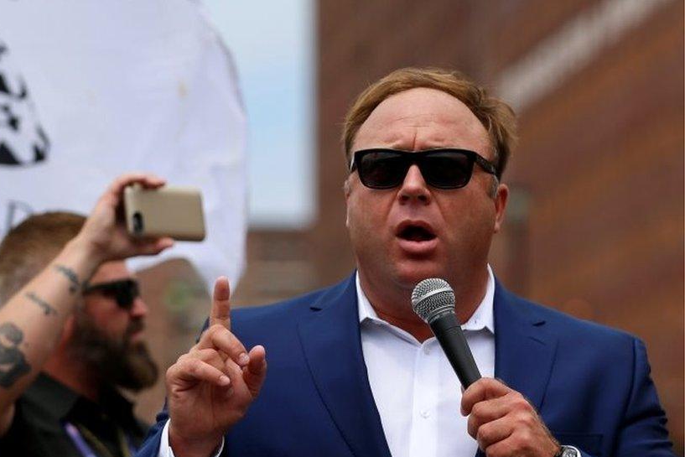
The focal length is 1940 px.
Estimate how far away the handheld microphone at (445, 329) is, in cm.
386.9
